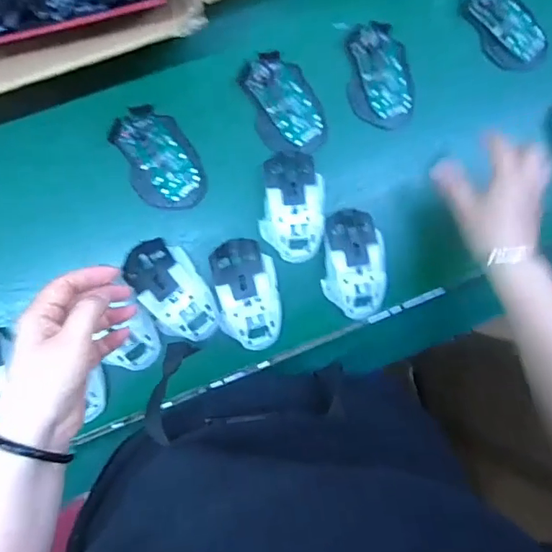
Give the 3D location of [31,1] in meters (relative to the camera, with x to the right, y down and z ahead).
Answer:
(-0.199, -0.224, 0.395)

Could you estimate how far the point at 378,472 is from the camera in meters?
0.250

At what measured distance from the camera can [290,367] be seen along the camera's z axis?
56.2 centimetres

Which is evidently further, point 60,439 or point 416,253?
point 416,253

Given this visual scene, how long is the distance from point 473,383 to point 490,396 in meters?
0.034

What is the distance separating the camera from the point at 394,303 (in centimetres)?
57.0

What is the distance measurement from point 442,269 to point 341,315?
0.440ft

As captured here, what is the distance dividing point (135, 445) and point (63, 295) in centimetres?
13.4

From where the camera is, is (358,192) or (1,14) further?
(358,192)

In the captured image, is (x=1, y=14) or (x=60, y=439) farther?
(x=1, y=14)

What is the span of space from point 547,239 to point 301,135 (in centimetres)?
32.2

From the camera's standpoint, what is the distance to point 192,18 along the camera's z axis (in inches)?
16.50

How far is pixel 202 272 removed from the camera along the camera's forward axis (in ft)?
1.749

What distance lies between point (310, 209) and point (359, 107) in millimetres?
136

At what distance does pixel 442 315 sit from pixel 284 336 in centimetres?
18.8

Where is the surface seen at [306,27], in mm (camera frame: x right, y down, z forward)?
(35, -281, 551)

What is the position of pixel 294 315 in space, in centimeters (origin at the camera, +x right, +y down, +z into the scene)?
(2.0, 4.2, 55.4)

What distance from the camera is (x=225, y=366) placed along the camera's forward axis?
0.558m

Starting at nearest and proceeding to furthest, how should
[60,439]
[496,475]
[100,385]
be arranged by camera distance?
[60,439], [100,385], [496,475]

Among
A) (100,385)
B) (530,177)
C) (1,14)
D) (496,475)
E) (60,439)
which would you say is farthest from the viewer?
(496,475)

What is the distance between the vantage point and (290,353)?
0.558 m

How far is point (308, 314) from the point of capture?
555 mm

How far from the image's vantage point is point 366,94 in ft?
1.812
